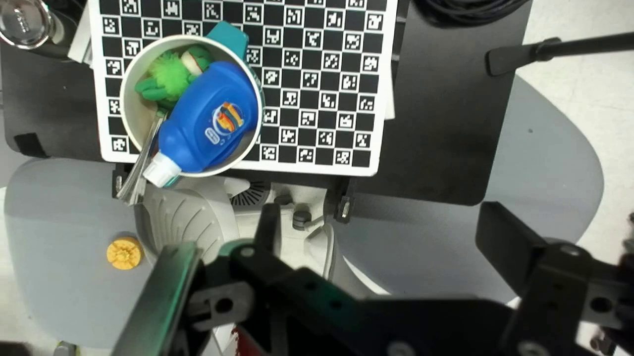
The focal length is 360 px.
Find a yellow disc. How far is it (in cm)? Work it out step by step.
Pixel: (124, 253)
Edges: (113, 241), (137, 265)
Size in pixels = √((137 − 113)² + (265 − 241)²) = 34 px
Physical size ≈ 7.4 cm
Depth = focal length × physical size / size in pixels = 360 × 7.4 / 34 = 78.4 cm
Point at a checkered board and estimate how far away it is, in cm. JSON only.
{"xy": [320, 40], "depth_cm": 39.7}
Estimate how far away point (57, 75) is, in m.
0.46
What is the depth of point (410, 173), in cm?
48.4
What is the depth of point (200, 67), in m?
0.36
